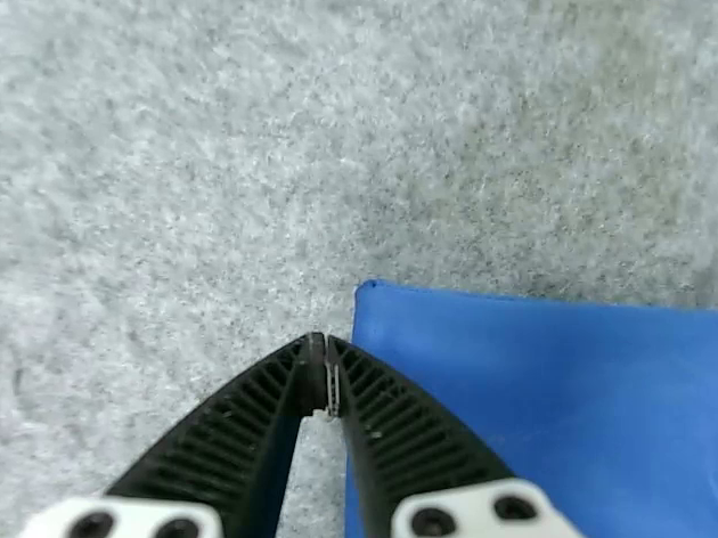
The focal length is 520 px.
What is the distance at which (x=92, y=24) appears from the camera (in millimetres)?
128

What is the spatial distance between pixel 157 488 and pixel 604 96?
0.145m

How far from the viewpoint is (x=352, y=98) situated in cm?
13.9

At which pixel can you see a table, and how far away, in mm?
(166, 169), 138 mm

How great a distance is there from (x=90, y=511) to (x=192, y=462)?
0.017 metres

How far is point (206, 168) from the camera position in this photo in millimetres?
139

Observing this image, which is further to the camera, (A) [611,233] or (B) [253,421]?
(A) [611,233]

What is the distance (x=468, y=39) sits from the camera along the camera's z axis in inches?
5.46

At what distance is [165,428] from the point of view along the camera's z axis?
0.155 meters

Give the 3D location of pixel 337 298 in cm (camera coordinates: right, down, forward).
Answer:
(-0.6, 0.8, 15.1)

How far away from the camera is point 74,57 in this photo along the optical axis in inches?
5.09

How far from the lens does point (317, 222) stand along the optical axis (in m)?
0.145

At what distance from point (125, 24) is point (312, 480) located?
0.460ft

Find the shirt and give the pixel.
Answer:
[541,397]

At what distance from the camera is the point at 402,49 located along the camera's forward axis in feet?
0.450

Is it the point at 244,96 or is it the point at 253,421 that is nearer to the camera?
the point at 253,421

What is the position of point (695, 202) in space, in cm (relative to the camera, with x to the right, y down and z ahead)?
(10.0, -2.0, 15.7)

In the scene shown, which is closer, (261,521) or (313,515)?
(261,521)
